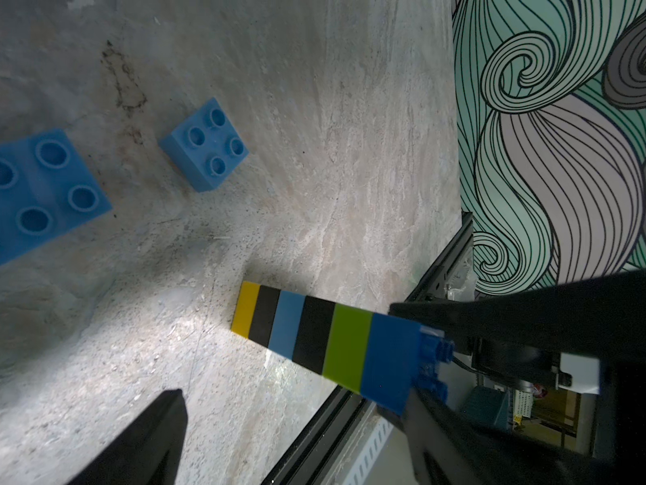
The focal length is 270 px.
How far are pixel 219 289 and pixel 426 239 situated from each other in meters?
0.345

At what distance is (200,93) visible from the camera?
149mm

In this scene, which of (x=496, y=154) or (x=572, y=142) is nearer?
(x=572, y=142)

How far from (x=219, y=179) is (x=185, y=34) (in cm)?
7.7

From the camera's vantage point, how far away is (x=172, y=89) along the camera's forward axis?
137 millimetres

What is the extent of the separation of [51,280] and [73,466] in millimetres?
80

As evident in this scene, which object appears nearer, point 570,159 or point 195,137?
point 195,137

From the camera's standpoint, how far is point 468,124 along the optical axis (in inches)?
22.28

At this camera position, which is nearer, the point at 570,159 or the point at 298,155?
the point at 298,155

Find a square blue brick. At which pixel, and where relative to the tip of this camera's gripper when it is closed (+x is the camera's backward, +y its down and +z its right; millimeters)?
(205, 145), offset (-39, -98, -50)

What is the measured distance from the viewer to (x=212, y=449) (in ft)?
0.533

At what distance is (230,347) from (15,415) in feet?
0.321

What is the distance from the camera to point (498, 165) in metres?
0.566

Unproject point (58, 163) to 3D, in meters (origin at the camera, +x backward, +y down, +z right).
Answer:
(-0.090, -0.027, -0.097)

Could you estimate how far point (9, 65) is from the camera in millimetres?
91

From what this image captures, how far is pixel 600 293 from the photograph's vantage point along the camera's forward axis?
95 millimetres

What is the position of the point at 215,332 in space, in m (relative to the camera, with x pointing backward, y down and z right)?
(-0.161, 0.052, -0.067)

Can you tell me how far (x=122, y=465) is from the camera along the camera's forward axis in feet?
0.188
